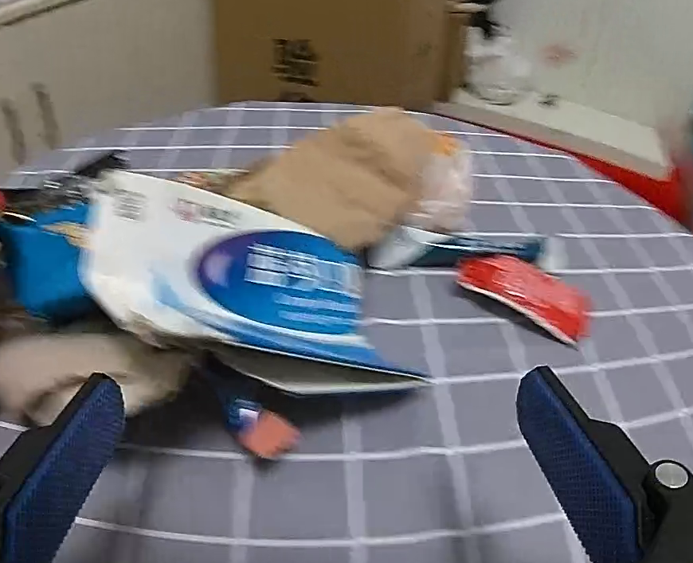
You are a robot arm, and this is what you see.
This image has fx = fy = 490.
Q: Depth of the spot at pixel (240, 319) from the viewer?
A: About 154 mm.
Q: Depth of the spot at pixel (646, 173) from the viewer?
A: About 1095 mm.
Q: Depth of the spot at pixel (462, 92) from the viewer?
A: About 1270 mm.
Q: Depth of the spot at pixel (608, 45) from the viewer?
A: About 1198 mm.
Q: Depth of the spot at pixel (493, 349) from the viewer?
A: About 208 mm.
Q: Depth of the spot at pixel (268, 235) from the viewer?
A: About 184 mm.
